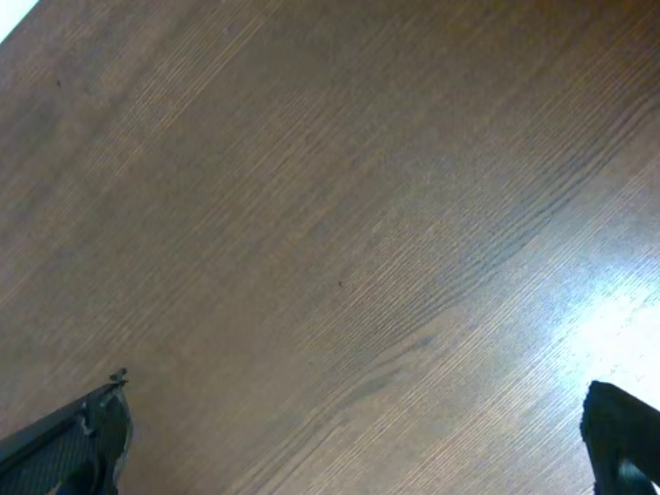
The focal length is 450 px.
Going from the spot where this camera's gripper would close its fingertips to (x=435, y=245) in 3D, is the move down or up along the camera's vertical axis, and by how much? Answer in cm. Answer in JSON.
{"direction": "up", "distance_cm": 3.6}

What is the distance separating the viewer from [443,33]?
1.150 ft

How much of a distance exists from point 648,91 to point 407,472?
1.196ft

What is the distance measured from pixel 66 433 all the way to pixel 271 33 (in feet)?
1.149

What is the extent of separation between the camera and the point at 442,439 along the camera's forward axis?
366 mm

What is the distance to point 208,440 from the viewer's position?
38.0cm

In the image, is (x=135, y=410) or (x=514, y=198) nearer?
(x=514, y=198)

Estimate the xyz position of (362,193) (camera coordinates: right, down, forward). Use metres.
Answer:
(0.027, -0.044, 0.361)

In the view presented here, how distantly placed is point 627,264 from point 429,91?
0.694 feet

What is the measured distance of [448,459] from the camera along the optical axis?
36.7 centimetres

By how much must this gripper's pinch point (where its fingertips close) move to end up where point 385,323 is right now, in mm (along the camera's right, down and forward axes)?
(43, 28, 270)

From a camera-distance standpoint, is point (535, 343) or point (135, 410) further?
point (135, 410)

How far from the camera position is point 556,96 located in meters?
0.346

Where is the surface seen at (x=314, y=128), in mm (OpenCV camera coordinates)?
(-12, -96, 362)

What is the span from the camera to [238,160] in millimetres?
367

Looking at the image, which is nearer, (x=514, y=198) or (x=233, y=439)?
(x=514, y=198)

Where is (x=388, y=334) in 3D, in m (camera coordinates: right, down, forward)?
(0.048, 0.072, 0.365)

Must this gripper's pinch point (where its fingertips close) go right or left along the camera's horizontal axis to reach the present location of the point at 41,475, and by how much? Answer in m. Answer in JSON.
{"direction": "left", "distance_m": 0.048}

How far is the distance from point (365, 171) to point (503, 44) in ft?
0.488

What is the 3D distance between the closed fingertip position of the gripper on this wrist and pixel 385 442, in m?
0.306

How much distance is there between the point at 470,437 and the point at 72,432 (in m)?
0.352

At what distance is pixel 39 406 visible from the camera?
0.389m

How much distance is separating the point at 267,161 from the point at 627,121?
0.290 metres

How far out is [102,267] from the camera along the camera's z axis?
38.0 centimetres

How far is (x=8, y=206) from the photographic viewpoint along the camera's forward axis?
38.3 cm
